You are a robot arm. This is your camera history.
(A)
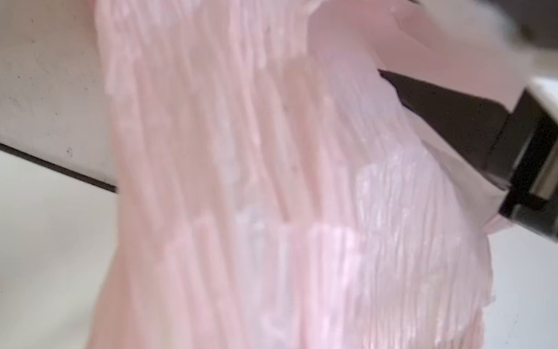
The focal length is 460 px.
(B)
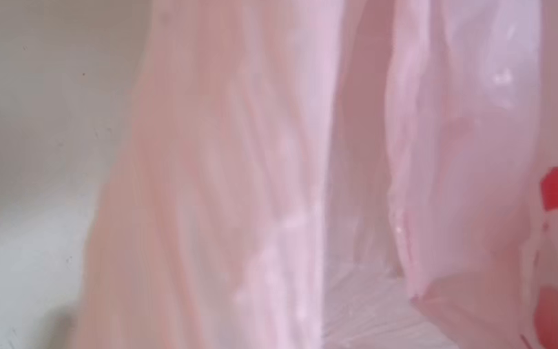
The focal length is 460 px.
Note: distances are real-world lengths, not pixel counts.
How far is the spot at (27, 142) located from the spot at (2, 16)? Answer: 0.051 m
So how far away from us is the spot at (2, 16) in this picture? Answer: 0.198 m
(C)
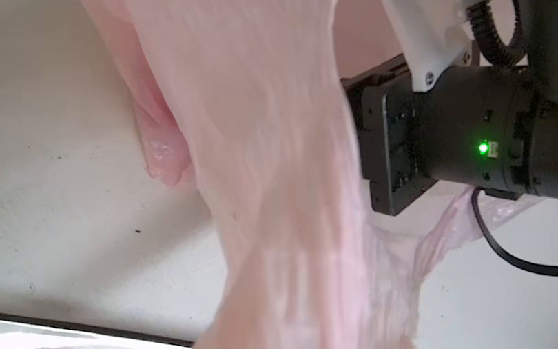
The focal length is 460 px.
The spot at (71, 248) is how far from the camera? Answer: 0.246 m
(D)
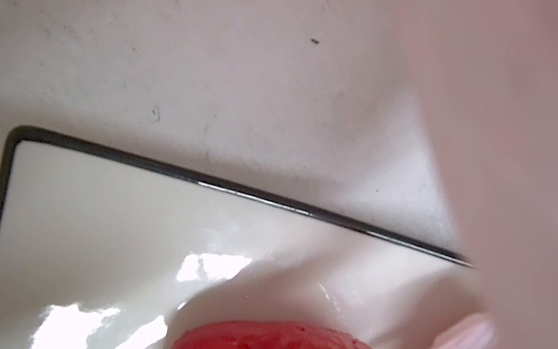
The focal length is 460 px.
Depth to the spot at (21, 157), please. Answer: 0.121 m
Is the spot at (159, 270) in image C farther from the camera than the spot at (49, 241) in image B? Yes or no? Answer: Yes
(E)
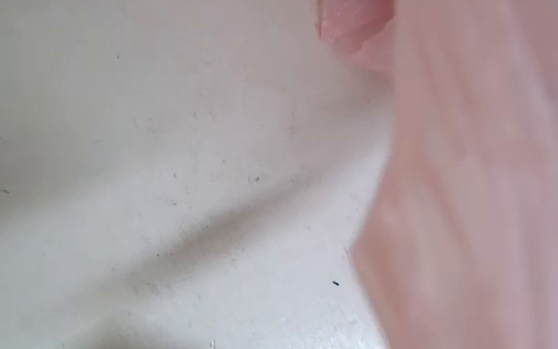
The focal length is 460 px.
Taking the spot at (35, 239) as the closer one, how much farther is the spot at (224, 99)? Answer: 0.026 m
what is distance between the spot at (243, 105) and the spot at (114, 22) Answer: 0.058 m
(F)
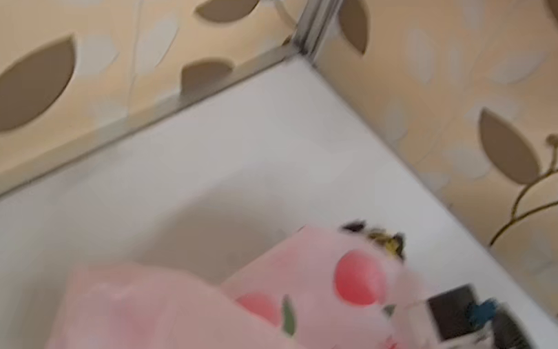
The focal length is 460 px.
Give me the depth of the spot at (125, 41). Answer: 0.498 m
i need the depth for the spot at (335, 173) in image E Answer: 0.211 m
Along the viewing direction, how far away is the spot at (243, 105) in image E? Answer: 0.198 m
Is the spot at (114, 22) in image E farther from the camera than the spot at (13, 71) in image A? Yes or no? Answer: No
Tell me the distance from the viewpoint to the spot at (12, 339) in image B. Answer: 0.180 m
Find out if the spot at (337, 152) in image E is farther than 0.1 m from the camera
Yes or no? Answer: Yes
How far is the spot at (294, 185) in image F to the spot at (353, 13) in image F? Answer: 0.281 m
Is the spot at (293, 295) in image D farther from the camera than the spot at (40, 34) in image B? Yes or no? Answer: No
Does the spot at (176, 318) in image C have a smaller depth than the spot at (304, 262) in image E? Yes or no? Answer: No
